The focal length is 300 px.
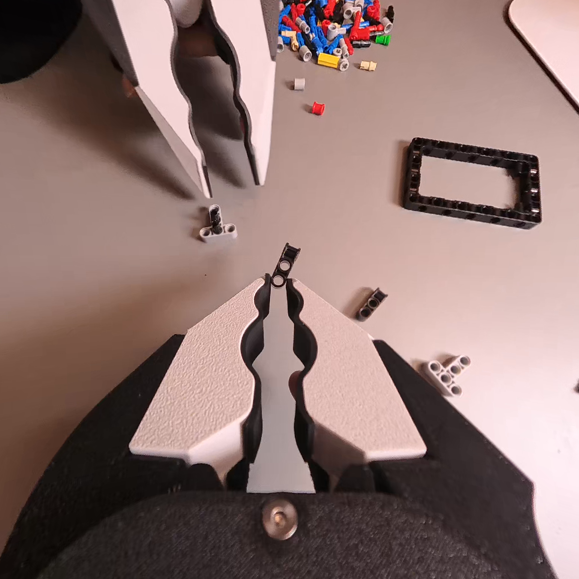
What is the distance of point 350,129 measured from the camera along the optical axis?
0.780ft

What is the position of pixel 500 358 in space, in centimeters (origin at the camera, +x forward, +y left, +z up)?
(18.2, -12.5, -4.2)

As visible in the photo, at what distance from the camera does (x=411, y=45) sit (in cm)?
27.0

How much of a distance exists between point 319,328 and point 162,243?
14.5 cm

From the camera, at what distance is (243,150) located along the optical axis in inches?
8.99

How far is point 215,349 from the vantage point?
89 millimetres

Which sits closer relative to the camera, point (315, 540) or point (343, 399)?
point (315, 540)

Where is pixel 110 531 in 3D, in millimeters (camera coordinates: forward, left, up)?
(45, 28, -39)

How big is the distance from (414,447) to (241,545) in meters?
0.039

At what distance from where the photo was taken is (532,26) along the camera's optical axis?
276 mm

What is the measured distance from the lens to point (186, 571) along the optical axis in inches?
1.61

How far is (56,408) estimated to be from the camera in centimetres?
16.3

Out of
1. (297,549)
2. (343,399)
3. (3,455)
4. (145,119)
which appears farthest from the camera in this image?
(145,119)

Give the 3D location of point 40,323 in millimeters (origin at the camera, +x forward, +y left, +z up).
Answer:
(179, 153, -22)

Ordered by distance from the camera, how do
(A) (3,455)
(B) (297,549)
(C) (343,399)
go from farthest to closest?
(A) (3,455) → (C) (343,399) → (B) (297,549)

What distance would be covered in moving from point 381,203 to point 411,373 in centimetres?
16.0

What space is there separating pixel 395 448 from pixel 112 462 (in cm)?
5.9

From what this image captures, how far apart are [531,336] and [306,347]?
0.166 m

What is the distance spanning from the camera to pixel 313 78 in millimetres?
254

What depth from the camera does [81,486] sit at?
0.054m

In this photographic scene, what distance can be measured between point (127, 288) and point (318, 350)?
151mm

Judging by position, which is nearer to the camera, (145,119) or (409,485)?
(409,485)

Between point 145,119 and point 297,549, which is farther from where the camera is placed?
point 145,119
